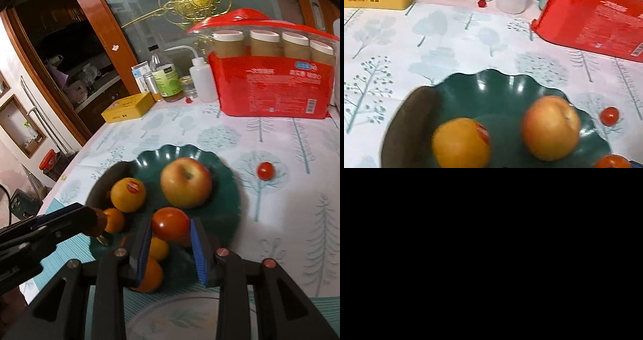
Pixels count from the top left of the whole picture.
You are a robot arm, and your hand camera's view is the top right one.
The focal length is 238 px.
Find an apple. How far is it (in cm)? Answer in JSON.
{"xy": [551, 127], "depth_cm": 21.7}
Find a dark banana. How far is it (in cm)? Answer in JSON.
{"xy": [403, 158], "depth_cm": 16.9}
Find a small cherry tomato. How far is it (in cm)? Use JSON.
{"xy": [609, 116], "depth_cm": 31.3}
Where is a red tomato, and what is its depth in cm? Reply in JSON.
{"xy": [612, 164], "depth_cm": 15.8}
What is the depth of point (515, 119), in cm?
27.8
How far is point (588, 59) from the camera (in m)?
0.421
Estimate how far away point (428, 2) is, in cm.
40.3
